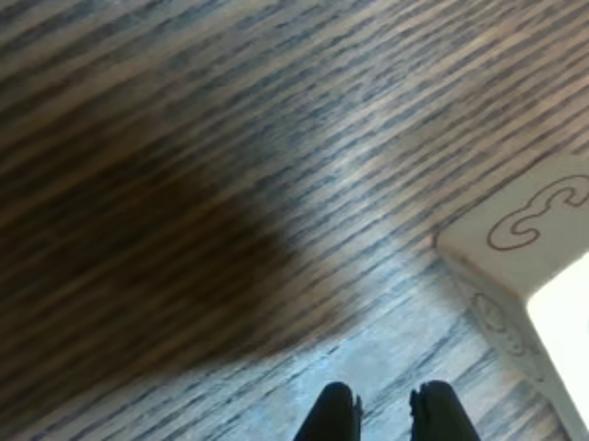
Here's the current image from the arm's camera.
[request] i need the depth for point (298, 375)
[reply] 113 mm.
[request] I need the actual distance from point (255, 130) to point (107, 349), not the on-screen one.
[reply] 41 mm.
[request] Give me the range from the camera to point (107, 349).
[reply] 104 mm.
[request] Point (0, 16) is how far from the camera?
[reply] 88 mm.
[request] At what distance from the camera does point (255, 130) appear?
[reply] 99 mm.
